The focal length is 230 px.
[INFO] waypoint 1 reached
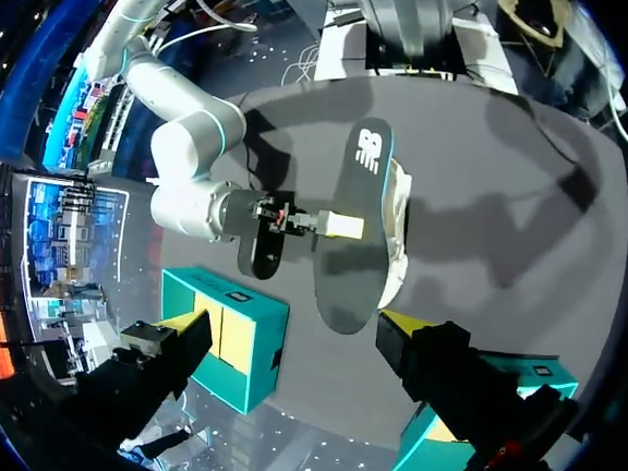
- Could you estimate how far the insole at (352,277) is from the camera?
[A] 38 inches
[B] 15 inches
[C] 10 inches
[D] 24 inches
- C
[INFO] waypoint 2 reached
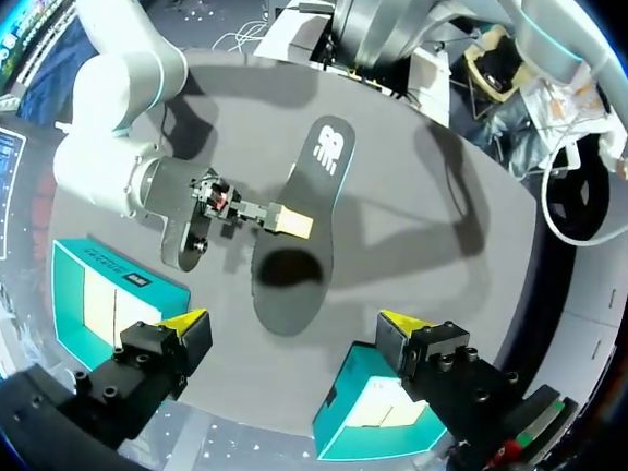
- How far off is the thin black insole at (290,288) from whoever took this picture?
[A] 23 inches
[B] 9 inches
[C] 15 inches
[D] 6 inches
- B
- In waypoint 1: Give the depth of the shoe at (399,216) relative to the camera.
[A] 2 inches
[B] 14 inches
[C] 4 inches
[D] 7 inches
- B
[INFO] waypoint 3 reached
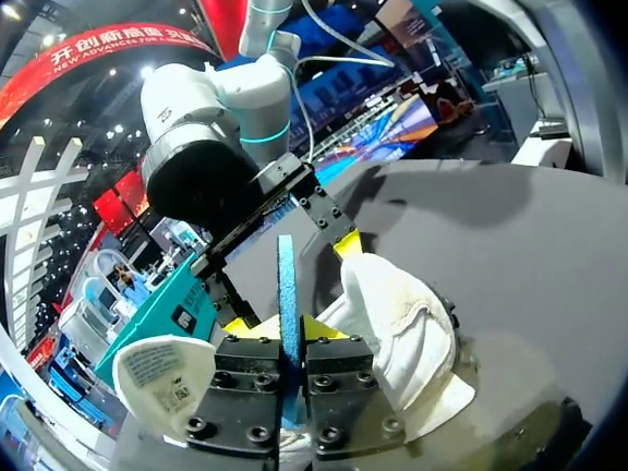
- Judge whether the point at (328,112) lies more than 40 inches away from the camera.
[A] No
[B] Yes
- B
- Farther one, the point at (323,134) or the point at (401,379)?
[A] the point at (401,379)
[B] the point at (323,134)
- B
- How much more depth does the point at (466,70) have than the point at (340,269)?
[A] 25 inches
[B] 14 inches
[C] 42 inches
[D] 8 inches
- C
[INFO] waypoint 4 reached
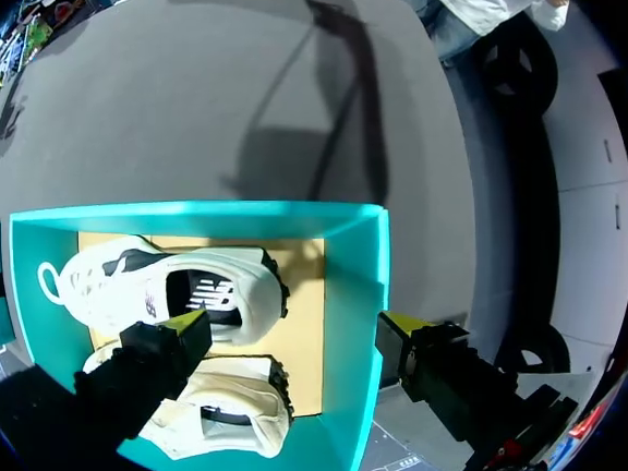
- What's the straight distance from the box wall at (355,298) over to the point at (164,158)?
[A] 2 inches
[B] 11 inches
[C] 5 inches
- B
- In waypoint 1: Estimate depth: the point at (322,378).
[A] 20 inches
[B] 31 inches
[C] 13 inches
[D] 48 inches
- A
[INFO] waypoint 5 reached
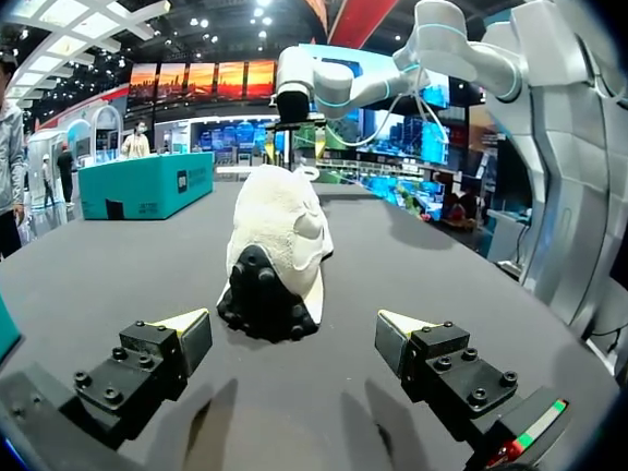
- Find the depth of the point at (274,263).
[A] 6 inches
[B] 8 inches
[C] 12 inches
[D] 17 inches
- A
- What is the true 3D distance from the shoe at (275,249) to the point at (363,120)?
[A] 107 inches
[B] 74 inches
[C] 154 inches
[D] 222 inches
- A
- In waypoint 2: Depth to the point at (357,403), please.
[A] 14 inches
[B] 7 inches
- A
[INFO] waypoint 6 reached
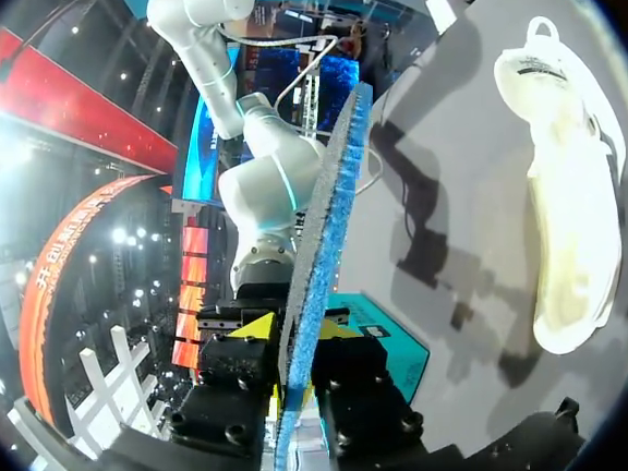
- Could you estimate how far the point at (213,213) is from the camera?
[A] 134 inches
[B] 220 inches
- B
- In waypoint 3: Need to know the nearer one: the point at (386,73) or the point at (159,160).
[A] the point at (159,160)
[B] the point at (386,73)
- A
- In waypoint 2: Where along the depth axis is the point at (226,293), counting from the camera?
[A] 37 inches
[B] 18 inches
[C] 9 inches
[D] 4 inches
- B
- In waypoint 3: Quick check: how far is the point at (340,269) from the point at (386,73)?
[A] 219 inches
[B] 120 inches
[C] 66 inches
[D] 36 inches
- B
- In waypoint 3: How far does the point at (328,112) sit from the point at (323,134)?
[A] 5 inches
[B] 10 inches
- B
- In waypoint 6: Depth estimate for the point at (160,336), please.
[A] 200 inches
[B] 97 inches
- A
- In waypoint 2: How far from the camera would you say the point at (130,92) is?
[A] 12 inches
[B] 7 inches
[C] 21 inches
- B
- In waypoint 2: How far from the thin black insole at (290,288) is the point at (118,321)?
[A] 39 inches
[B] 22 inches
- B
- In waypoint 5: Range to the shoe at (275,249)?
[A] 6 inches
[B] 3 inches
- A
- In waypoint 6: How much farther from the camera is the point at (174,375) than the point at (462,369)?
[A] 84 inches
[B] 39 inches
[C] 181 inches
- C
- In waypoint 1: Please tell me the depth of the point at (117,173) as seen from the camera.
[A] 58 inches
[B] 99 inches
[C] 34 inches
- A
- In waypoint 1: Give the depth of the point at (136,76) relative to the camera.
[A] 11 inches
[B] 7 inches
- A
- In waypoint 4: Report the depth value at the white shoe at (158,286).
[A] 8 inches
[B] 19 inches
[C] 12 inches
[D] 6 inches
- D
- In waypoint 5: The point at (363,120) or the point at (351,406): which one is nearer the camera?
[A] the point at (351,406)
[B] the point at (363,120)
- A
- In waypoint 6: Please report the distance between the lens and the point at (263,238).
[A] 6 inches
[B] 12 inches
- B
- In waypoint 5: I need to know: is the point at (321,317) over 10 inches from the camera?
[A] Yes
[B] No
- B
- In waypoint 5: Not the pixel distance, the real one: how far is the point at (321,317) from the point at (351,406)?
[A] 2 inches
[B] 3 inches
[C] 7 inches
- B
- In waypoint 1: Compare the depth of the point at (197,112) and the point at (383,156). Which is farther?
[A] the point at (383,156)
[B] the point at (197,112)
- B
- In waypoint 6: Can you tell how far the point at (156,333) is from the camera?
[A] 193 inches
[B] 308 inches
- A
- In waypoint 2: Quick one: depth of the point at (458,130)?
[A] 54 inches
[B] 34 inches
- A
